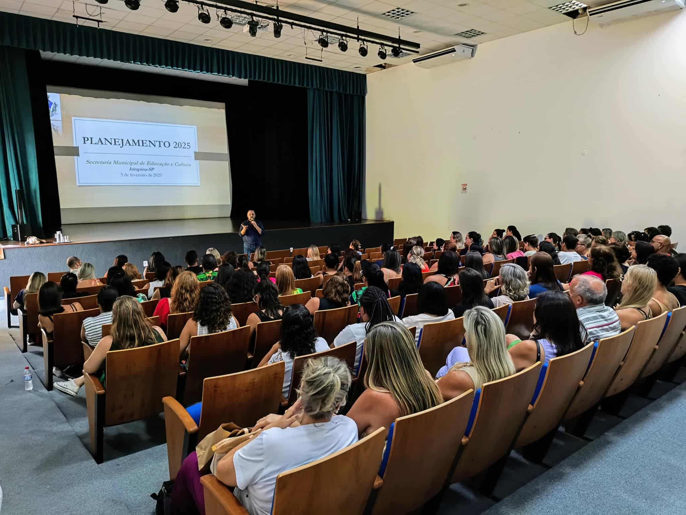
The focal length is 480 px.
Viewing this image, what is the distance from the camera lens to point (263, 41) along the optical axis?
31.5 feet

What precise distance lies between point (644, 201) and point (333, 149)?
7.66m

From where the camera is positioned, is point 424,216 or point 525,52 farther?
point 424,216

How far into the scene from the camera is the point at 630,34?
7906mm

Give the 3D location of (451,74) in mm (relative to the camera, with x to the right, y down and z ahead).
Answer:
(2466, -4186, 10867)

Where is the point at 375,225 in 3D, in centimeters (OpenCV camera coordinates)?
(85, -84, 1252)

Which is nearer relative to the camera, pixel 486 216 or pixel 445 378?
pixel 445 378

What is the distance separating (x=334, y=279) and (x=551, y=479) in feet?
6.76

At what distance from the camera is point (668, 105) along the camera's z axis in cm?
766

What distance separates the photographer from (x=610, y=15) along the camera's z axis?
7.61 m

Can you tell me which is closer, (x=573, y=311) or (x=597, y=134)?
(x=573, y=311)

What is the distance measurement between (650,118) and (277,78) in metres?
7.65

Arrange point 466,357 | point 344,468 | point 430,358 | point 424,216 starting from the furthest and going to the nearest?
point 424,216 → point 430,358 → point 466,357 → point 344,468

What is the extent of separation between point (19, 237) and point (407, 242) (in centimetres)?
703

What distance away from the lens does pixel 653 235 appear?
6949mm

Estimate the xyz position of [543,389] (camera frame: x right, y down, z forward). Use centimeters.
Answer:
(94, 62, 224)

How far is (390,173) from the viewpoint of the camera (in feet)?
42.2

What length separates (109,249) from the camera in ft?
28.0

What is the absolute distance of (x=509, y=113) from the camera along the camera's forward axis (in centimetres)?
984

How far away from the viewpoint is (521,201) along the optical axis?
32.3 feet

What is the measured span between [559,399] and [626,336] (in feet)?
2.05

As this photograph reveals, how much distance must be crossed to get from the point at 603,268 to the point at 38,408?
15.3 ft

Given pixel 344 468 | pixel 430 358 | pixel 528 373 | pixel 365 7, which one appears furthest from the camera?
pixel 365 7
